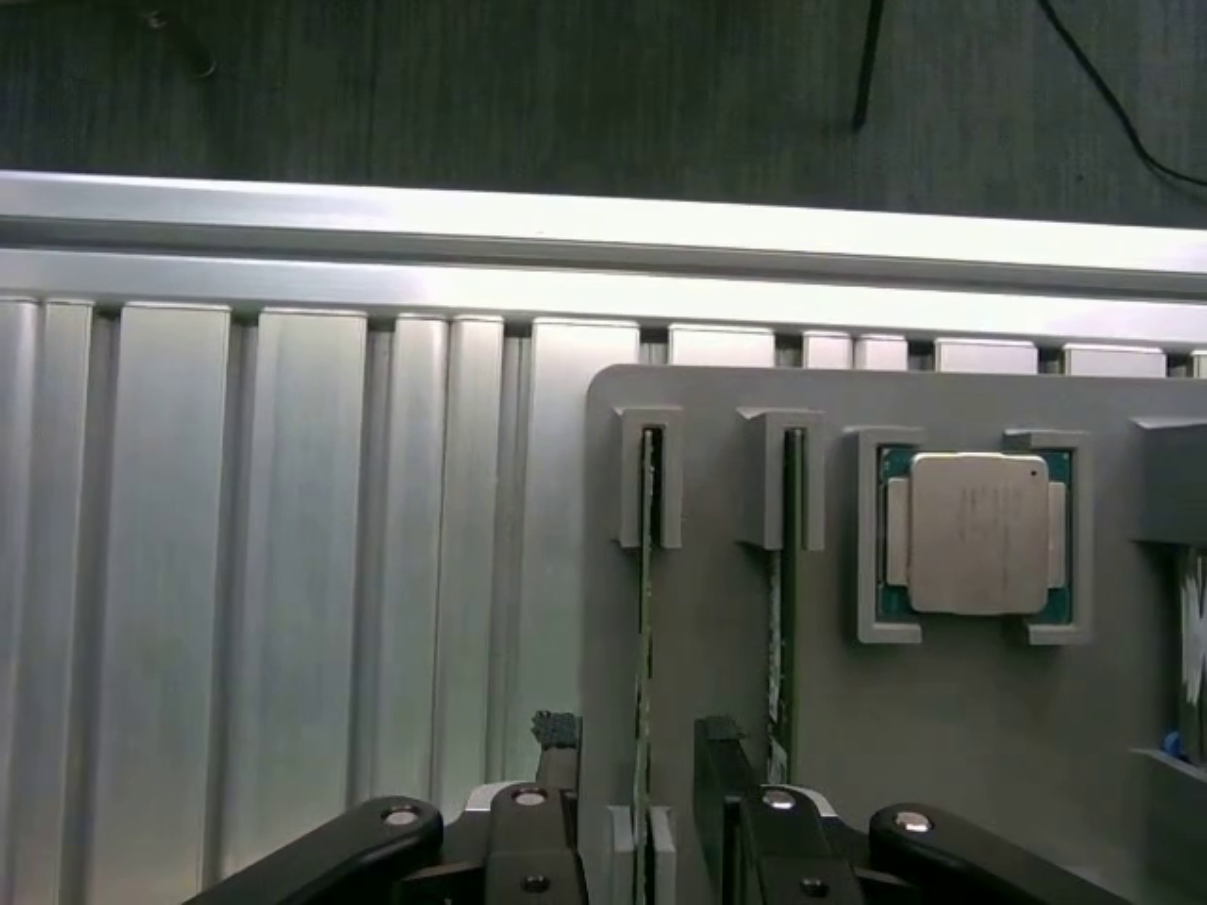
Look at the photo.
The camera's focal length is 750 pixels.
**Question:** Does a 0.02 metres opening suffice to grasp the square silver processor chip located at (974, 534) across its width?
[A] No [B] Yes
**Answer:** A

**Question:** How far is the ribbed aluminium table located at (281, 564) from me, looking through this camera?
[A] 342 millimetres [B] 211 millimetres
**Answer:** B

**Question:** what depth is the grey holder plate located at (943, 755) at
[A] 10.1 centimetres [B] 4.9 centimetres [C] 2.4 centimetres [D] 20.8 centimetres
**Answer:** D

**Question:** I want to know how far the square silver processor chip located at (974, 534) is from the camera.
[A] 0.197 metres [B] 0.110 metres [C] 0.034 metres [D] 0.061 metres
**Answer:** A

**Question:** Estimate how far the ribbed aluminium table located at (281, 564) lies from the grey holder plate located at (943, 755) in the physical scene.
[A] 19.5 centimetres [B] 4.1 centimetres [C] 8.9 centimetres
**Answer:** A

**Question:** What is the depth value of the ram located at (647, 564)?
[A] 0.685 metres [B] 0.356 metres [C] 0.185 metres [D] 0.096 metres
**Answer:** C

